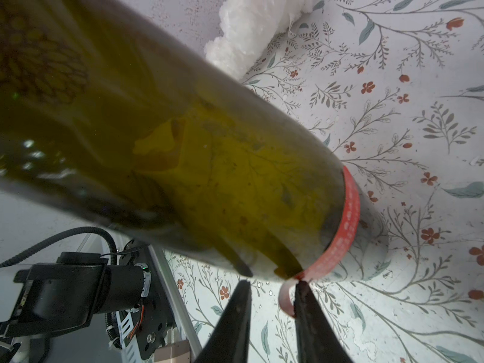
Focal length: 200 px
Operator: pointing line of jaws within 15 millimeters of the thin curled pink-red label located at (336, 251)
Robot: nope
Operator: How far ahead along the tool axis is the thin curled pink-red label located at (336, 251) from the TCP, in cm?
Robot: 1.0 centimeters
